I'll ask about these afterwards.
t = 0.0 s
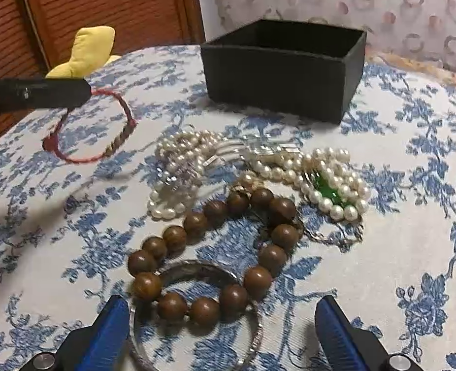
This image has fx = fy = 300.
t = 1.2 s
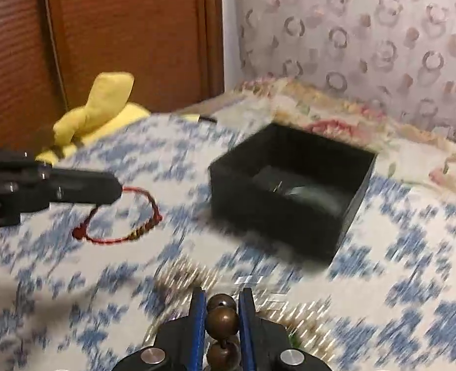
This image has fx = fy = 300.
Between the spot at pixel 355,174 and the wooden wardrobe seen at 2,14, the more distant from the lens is the wooden wardrobe seen at 2,14.
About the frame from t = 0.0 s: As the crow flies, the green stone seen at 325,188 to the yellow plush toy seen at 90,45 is 67.5 cm.
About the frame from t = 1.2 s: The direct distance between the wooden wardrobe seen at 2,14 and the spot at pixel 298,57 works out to 189.5 cm.
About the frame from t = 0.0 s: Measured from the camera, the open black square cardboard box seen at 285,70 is 22.8 cm away.
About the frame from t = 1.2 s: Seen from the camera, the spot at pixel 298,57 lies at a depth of 203.4 cm.
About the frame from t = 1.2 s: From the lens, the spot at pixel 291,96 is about 135.4 cm away.
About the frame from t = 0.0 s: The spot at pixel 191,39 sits 138.4 cm from the camera.
